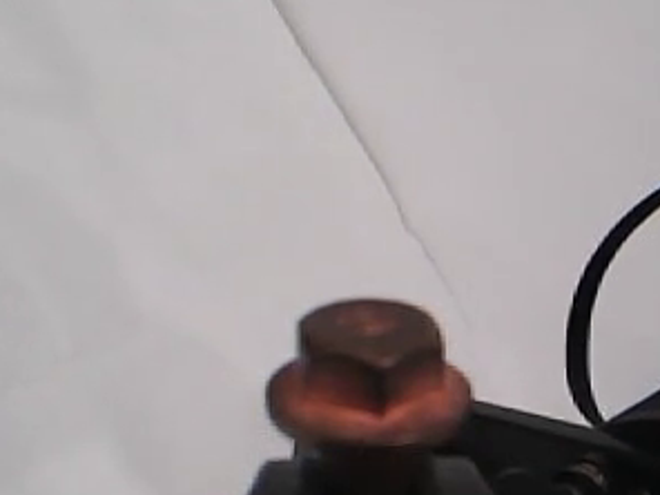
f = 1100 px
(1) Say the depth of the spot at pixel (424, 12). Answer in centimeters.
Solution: roughly 73.4 centimeters
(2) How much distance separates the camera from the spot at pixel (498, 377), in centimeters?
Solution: roughly 76.0 centimeters
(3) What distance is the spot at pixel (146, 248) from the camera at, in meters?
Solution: roughly 0.561 meters
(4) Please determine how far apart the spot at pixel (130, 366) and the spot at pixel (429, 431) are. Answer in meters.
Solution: roughly 0.423 meters
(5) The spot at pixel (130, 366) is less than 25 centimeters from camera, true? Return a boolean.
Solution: false
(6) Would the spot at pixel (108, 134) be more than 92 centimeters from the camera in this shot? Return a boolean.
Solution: false
